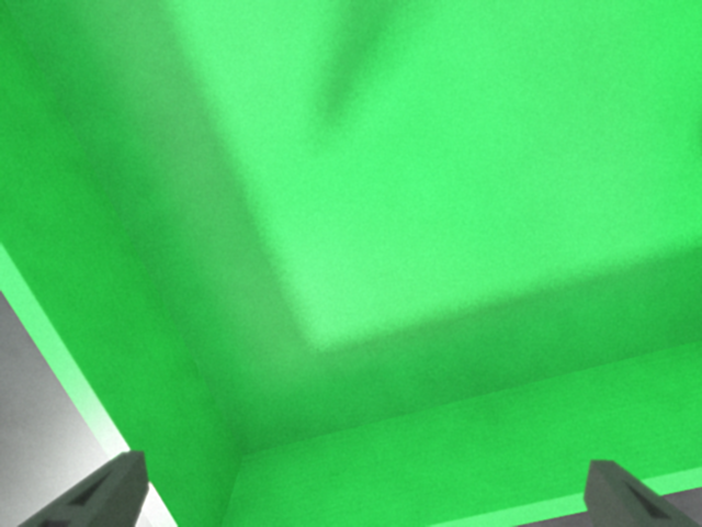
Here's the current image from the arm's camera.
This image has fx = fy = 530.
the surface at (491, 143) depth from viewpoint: 106 mm
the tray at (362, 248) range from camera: 116 mm
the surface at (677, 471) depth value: 94 mm
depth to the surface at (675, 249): 113 mm
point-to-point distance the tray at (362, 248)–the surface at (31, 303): 62 mm
